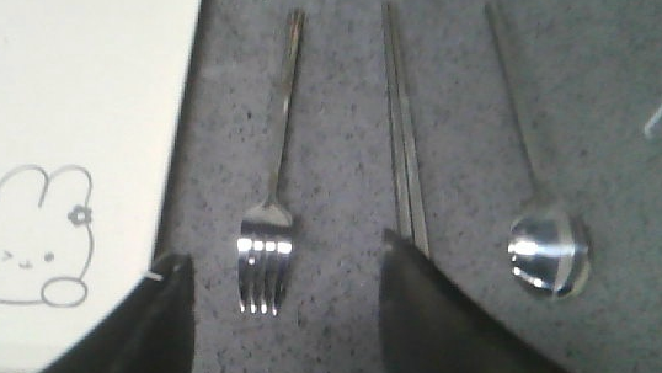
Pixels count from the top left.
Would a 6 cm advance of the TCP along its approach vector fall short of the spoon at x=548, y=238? Yes
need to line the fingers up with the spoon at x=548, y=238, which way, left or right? Right
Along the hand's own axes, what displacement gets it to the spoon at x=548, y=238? Right 12.3 cm, then down 7.8 cm, then forward 15.4 cm
